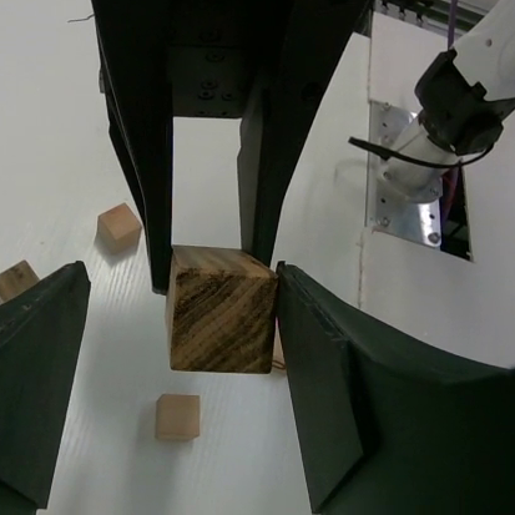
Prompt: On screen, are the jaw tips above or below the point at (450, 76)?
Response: The jaw tips appear below the point at (450, 76) in the image.

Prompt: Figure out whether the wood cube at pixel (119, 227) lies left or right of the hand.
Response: Going by the photo, left.

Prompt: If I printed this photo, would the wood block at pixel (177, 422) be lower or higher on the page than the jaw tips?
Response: The wood block at pixel (177, 422) is lower in the photo.

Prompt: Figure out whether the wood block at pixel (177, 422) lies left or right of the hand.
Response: Going by the photo, left.

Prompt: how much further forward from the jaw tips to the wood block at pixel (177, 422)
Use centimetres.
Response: That'd be 3.5 centimetres.

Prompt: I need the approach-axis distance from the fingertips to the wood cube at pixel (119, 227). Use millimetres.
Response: The wood cube at pixel (119, 227) is 192 millimetres ahead.

